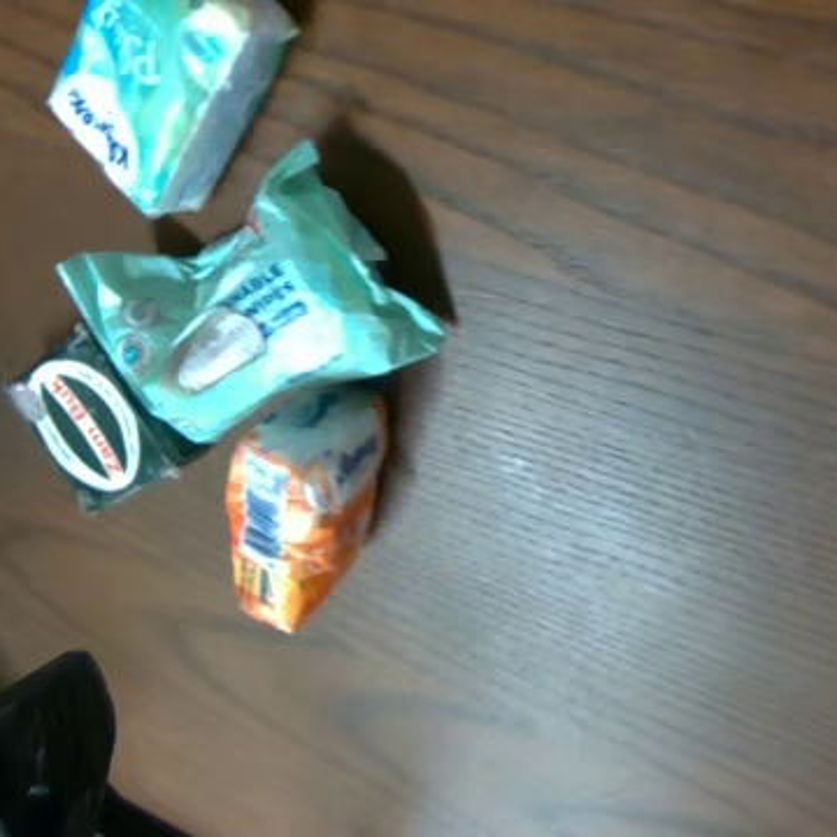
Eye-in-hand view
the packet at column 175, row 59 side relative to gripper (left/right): Left.
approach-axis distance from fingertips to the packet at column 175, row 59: 153 mm.
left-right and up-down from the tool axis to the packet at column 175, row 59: 81 mm left, 75 mm up.
